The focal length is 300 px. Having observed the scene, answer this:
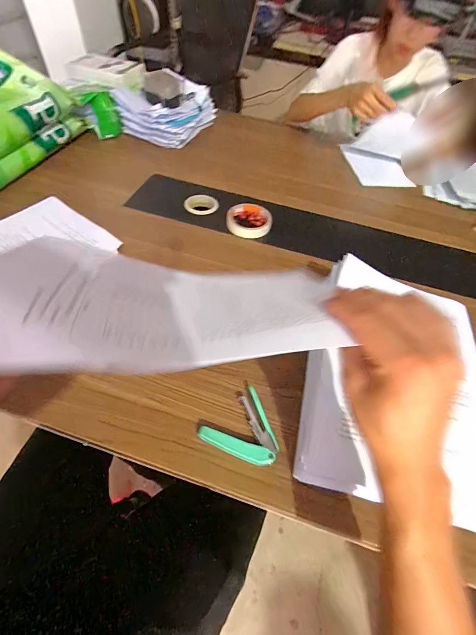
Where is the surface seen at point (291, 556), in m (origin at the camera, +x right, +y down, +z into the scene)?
(0.158, 0.707, 0.894)

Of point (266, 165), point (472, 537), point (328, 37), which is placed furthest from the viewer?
point (328, 37)

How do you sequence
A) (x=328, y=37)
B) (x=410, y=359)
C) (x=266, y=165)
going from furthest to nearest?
(x=328, y=37), (x=266, y=165), (x=410, y=359)

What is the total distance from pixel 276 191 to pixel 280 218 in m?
0.066

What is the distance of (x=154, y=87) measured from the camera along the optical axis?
2.539ft

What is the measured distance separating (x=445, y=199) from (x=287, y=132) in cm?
44.1

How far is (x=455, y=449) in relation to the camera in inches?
13.42

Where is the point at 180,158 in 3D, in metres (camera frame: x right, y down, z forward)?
(-0.143, -0.395, 0.752)

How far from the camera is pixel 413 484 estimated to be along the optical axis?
0.208 meters

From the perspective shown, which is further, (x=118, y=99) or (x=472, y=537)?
(x=118, y=99)

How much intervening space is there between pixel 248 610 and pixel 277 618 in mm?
84

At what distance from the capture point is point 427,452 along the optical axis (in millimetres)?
205

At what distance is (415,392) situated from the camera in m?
0.190

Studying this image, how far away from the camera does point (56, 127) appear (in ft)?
2.178

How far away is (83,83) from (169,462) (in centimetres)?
99.3

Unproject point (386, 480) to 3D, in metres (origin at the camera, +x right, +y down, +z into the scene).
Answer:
(0.103, 0.113, 0.209)

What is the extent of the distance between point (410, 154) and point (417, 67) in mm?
310

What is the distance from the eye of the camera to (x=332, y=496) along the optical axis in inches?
13.51

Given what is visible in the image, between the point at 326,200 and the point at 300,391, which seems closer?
the point at 300,391

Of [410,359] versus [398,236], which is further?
[398,236]

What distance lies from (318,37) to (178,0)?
677 millimetres

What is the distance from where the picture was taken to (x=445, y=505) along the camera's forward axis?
21.1 centimetres

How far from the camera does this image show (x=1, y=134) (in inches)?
22.37
